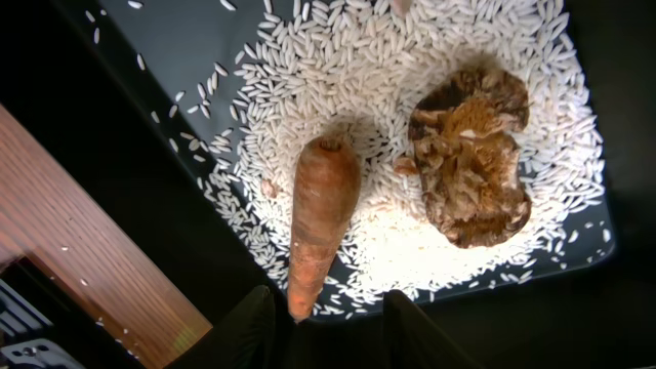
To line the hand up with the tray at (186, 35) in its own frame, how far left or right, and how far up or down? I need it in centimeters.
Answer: 5.8 to the left, 6.8 up
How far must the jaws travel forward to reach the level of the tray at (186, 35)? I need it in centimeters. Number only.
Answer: 8.0
